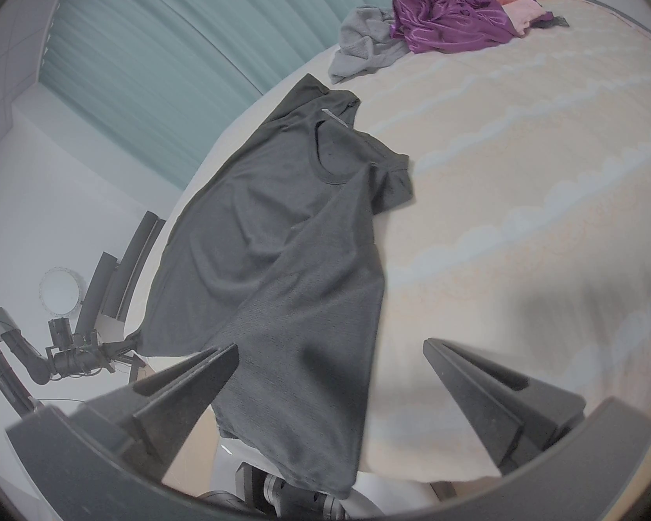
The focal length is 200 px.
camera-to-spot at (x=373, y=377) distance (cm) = 9.7
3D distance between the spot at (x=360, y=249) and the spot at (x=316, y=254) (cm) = 3.0
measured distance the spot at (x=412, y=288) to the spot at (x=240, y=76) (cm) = 185.6
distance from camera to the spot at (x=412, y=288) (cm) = 10.6
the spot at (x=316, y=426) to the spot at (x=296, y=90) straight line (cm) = 45.3
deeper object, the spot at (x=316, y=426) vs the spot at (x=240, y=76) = spot at (x=240, y=76)
